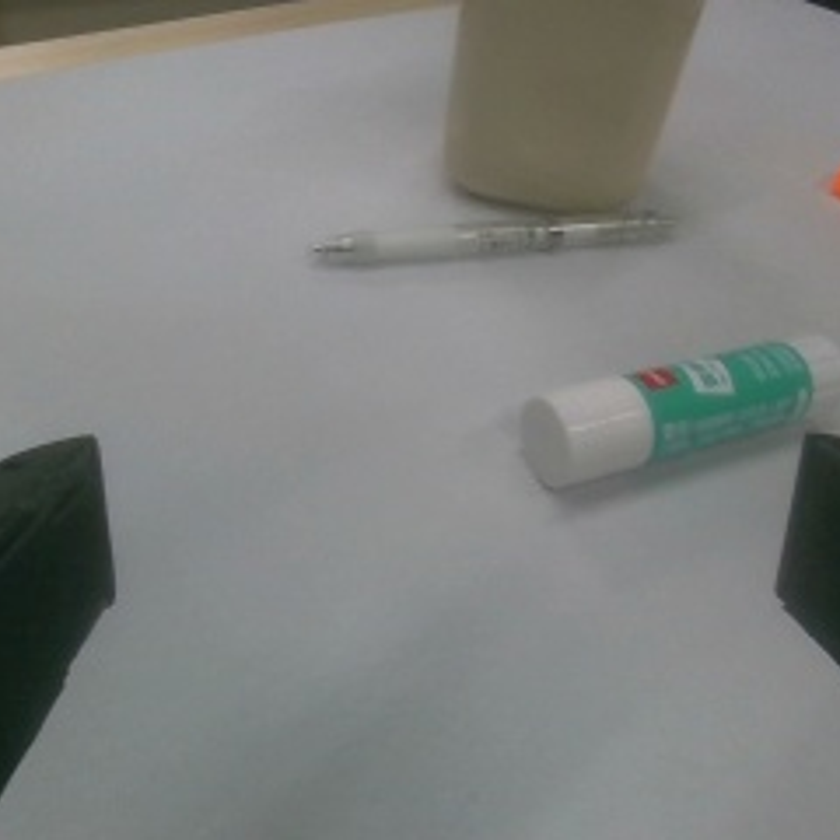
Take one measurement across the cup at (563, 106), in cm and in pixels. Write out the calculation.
True size ≈ 7.9 cm
Opposite edges: (449, 106), (666, 106)
Size in pixels = 666 - 449 = 217 px
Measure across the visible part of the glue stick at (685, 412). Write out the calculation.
True size ≈ 2.4 cm
Opposite edges: (673, 364), (695, 449)
Size in pixels = √((695 - 673)² + (449 - 364)²) = 88 px
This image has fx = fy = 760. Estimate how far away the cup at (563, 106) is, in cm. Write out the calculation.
Distance = focal length · true size / size in pixels = 760 · 7.9 / 217 = 27.7 cm
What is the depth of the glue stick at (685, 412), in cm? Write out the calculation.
Distance = focal length · true size / size in pixels = 760 · 2.4 / 88 = 20.7 cm
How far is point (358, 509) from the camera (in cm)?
20.0
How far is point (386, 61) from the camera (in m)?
0.417
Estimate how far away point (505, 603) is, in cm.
18.3
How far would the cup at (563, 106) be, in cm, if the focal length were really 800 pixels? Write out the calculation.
Distance = focal length · true size / size in pixels = 800 · 7.9 / 217 = 29.1 cm
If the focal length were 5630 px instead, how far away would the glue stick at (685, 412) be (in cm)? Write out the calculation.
Distance = focal length · true size / size in pixels = 5630 · 2.4 / 88 = 153.5 cm
